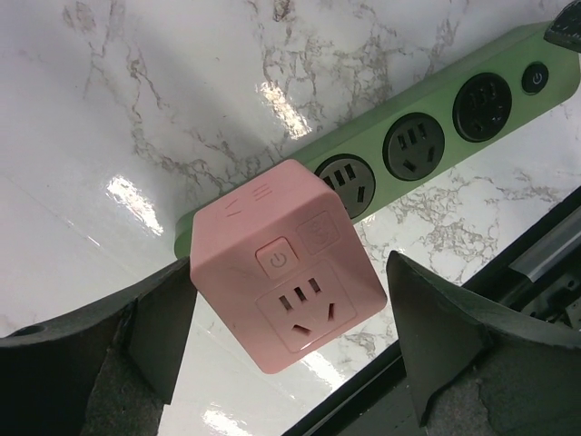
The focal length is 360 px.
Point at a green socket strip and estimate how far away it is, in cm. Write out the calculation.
Pixel: (521, 49)
Opposite edges: (420, 83), (464, 159)
Span in pixels = √((464 − 420)² + (159 − 83)²) = 88 px
Actual span ≈ 5.0 cm
Distance from the camera = focal length × actual span ÷ span in pixels = 360 × 5.0 ÷ 88 = 20.5 cm
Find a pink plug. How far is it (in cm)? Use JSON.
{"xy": [283, 270], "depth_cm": 12.8}
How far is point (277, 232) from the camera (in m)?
0.12
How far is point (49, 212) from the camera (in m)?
0.18
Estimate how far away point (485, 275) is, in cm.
28.5
